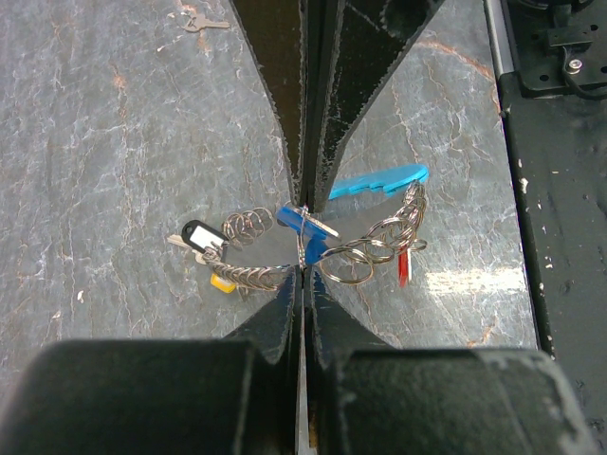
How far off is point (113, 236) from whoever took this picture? 330 mm.
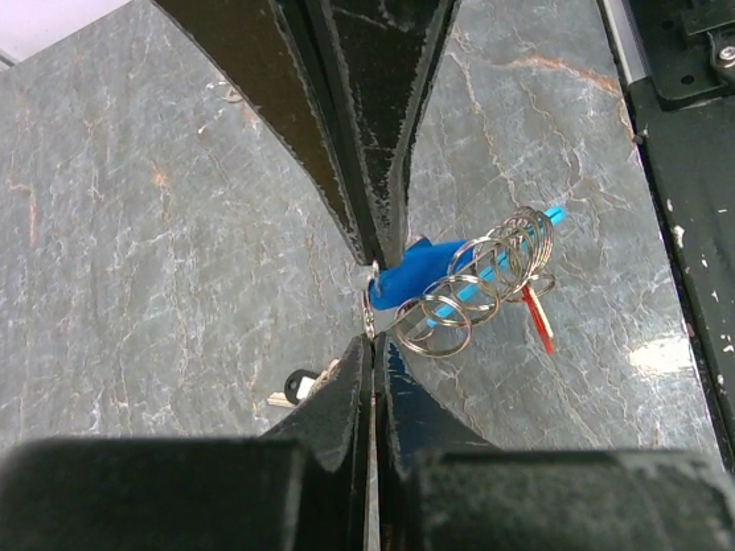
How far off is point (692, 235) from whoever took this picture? 251 mm.
